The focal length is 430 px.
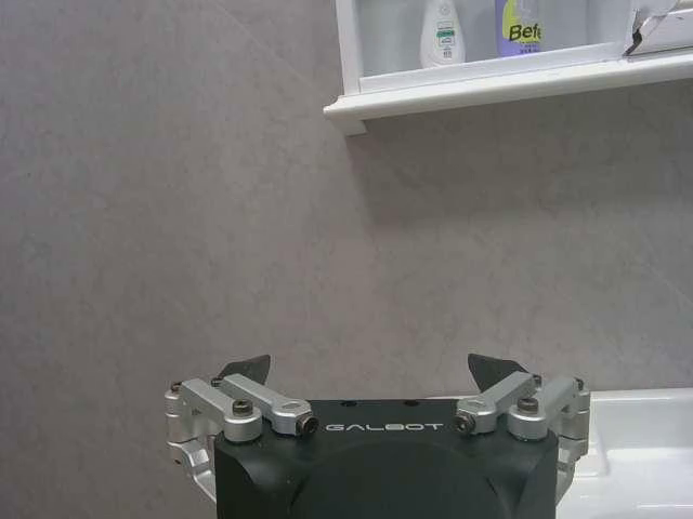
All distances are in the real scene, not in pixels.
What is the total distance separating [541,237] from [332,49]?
350 millimetres

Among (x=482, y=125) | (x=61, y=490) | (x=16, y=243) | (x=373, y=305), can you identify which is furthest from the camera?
(x=61, y=490)

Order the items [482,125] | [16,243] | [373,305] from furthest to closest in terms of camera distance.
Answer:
[16,243], [373,305], [482,125]

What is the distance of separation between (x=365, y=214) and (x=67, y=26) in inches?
19.27

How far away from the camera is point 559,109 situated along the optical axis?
0.51 m

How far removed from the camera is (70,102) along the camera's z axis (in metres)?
0.60

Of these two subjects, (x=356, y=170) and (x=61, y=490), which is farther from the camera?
(x=61, y=490)

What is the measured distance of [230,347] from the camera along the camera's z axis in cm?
61.7

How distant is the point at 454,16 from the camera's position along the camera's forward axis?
44.2 cm

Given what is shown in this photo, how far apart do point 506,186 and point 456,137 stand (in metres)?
0.09

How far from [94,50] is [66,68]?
0.05 metres

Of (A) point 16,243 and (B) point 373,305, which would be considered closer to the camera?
(B) point 373,305

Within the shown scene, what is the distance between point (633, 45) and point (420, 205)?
266 millimetres

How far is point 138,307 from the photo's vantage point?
0.63 metres

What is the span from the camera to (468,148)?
1.732 ft

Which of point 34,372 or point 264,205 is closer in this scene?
point 264,205

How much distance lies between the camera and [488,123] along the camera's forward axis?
20.48 inches

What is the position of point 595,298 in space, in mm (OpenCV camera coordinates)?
(312, 42, 534)

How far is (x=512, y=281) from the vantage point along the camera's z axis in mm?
545

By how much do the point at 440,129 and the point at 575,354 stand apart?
339 millimetres

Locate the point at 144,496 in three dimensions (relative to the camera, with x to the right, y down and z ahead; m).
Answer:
(-0.331, 0.374, 0.679)

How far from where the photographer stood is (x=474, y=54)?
510mm

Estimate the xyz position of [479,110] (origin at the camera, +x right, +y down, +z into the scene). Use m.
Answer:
(0.155, -0.185, 0.503)
